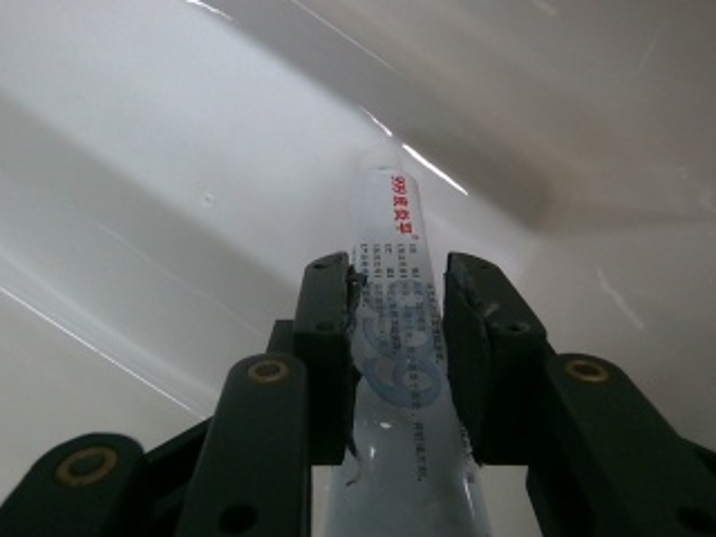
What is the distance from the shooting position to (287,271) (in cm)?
18.1

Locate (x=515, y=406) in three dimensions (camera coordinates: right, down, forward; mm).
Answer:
(25, 22, 77)

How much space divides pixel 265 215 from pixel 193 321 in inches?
1.94

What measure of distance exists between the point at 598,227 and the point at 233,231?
0.13 meters

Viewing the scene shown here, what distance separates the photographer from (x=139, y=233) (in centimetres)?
18.0

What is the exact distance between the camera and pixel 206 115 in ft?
0.56

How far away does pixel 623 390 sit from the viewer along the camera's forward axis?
6.6cm

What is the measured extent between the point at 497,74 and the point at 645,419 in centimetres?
13.5

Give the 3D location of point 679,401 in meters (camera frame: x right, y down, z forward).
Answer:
(0.122, 0.051, 0.184)

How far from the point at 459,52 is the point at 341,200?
64 millimetres

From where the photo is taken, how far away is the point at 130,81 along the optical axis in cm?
17.1

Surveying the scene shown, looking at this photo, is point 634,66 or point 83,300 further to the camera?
point 83,300

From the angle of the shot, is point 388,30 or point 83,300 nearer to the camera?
point 388,30

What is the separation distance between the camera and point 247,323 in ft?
0.61

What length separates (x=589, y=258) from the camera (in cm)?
17.6

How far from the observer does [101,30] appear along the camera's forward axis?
0.553ft

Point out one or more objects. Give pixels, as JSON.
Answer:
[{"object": "clear tube", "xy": [392, 240]}]
